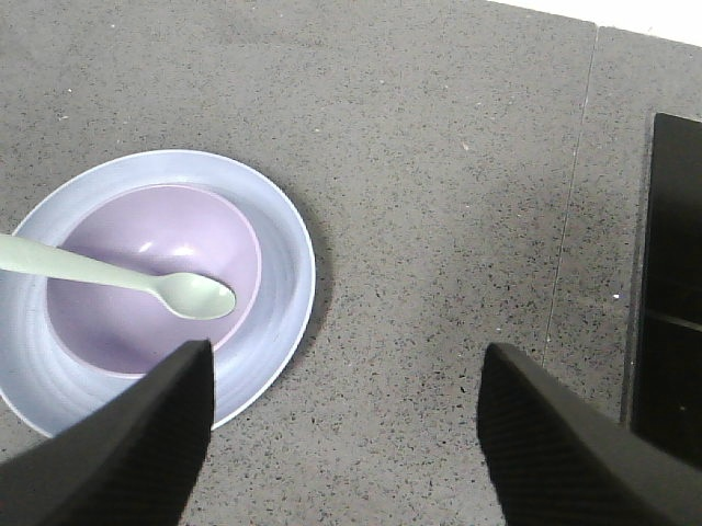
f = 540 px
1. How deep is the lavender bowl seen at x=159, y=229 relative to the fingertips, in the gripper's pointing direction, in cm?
27.6 cm.
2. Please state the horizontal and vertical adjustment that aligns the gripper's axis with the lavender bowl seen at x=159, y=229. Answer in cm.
13.6 cm left; 6.2 cm down.
